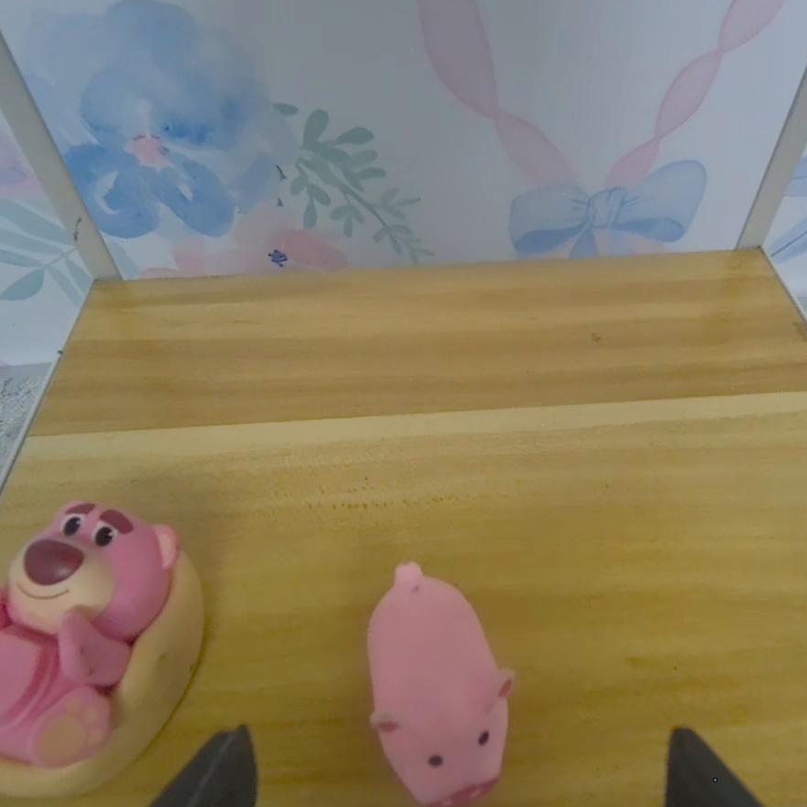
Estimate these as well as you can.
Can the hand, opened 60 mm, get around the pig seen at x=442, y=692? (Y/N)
Y
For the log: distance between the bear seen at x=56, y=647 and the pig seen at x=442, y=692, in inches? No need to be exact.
About 3 in.
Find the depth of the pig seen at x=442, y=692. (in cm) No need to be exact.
Maybe 14 cm.
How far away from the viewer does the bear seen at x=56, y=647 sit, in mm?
Around 135 mm.
